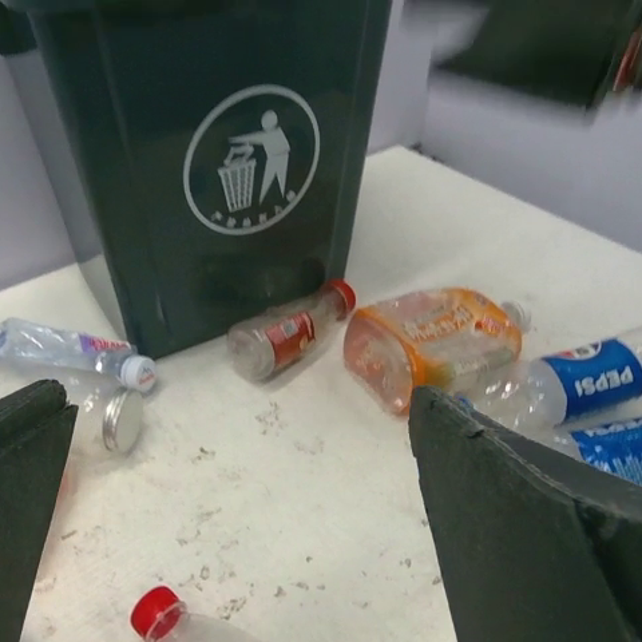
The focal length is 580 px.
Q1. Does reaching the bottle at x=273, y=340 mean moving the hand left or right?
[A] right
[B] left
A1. A

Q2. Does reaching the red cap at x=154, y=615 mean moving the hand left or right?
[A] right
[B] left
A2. B

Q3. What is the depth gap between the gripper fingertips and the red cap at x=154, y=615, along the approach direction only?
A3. 0.2 in.

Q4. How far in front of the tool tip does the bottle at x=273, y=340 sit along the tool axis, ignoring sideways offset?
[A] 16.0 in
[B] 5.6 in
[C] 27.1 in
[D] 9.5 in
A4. D

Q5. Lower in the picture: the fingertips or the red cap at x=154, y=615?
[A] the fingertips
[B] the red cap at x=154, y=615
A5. B

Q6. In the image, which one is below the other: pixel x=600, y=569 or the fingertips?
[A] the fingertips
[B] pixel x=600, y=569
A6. B

